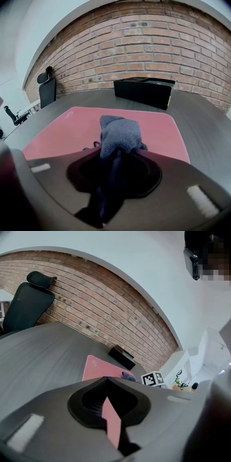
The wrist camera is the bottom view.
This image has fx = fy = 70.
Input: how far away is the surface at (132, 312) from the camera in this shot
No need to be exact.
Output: 67 cm
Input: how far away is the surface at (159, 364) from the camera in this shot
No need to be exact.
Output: 118 cm
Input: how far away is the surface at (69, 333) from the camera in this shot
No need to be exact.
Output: 46 cm
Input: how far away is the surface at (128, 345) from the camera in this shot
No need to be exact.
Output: 83 cm
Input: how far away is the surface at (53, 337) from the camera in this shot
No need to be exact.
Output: 30 cm
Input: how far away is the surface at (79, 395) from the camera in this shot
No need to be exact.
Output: 5 cm
